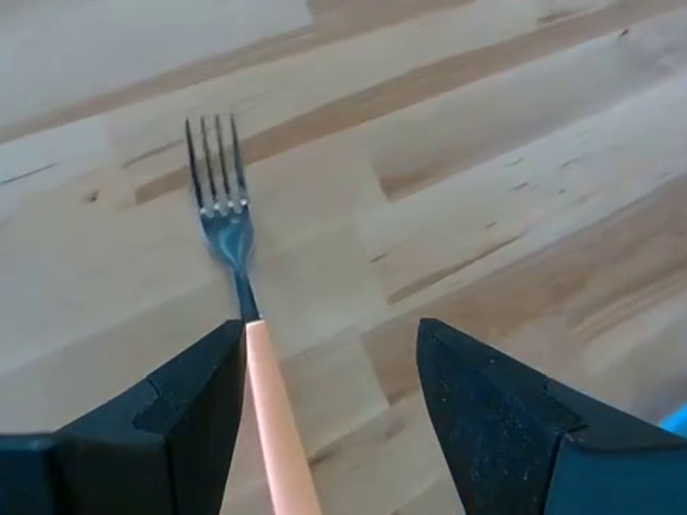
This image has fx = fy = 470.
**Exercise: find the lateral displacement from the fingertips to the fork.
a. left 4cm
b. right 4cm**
a

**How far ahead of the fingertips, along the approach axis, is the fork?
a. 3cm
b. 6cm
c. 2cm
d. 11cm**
d

